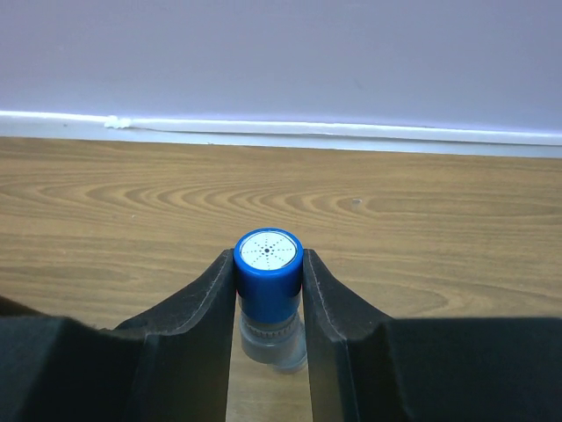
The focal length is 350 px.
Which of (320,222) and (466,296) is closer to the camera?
(466,296)

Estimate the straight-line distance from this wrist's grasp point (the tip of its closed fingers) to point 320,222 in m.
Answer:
0.13

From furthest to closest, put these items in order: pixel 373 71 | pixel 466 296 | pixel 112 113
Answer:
pixel 112 113 → pixel 373 71 → pixel 466 296

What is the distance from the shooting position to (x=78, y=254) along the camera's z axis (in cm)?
26.5

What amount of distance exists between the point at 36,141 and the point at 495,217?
0.43 meters

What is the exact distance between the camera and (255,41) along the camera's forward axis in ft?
0.93

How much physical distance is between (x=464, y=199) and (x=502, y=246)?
0.05 m

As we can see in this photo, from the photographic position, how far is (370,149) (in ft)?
1.05

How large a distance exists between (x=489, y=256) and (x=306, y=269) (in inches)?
7.51

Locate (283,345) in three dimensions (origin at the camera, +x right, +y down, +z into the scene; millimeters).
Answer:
(0, 60, 155)

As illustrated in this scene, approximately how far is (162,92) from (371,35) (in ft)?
0.66

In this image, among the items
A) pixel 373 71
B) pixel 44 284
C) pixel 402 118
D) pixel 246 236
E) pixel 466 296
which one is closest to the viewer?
pixel 246 236

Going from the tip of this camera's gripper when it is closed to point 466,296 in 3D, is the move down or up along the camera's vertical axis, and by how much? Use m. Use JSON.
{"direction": "down", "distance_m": 0.037}

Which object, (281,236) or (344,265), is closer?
(281,236)

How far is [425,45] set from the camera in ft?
0.88

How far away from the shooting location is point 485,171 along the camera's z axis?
0.952 feet

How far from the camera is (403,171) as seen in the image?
0.29m

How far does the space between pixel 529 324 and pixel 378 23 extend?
279 millimetres

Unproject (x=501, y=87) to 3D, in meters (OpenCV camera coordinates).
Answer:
(0.187, -0.107, 0.292)

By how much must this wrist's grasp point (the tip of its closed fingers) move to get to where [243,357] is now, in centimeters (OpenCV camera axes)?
(-1.9, 7.1, 6.7)

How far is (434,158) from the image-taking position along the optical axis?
301mm

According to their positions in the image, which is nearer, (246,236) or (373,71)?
(246,236)

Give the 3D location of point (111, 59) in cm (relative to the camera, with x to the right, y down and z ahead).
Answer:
(-15.7, -14.0, 31.2)

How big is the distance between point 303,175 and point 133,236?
0.15m

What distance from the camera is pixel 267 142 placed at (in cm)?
32.9

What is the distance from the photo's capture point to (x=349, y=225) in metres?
0.27

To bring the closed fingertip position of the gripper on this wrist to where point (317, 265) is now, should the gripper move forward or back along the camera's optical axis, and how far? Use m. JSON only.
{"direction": "back", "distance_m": 0.027}
